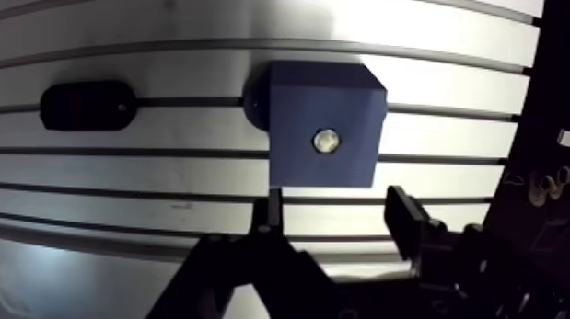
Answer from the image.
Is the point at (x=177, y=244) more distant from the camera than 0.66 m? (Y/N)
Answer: N
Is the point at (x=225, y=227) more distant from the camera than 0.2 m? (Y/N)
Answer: Y
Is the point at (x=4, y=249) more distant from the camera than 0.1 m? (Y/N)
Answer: Y
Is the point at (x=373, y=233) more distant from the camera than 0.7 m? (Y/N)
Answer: N
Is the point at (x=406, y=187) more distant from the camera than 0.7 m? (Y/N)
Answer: N
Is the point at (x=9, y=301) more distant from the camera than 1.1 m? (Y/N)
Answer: N
